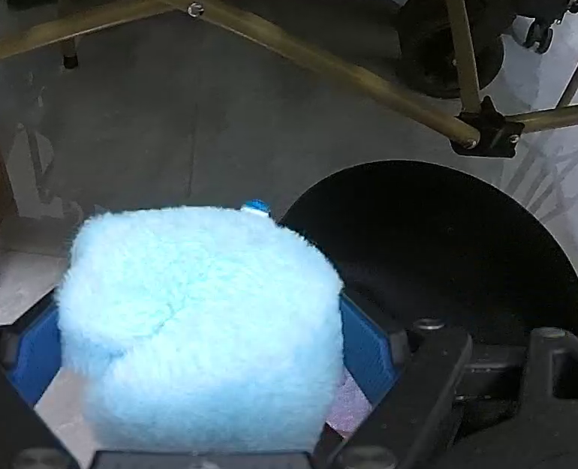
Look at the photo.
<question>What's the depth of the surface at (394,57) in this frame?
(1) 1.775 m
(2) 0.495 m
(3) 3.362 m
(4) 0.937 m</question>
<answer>4</answer>
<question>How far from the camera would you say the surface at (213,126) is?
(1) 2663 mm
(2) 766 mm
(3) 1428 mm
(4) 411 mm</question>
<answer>2</answer>
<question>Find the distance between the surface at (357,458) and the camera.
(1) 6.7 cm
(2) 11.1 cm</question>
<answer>1</answer>
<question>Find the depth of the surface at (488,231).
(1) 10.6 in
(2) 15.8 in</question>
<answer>2</answer>
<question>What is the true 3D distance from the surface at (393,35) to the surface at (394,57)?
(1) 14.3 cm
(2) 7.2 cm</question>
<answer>2</answer>
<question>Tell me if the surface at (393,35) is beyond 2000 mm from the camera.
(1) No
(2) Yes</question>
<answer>1</answer>
